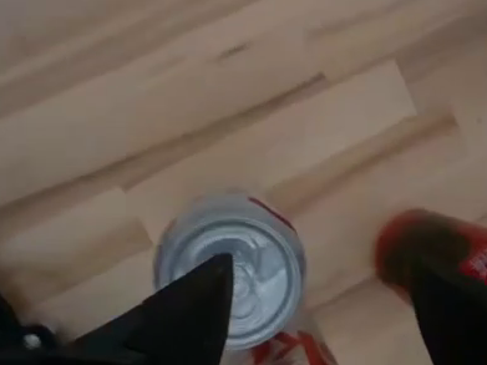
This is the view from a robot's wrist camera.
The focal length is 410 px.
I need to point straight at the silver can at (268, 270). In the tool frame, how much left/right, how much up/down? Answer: 0.018 meters left, 0.024 meters down
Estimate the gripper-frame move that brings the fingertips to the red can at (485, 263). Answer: 0.082 meters right, 0.035 meters down, 0.072 meters forward
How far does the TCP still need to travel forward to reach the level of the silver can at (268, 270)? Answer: approx. 0.044 meters
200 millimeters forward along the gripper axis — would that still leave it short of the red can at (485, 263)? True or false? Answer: false
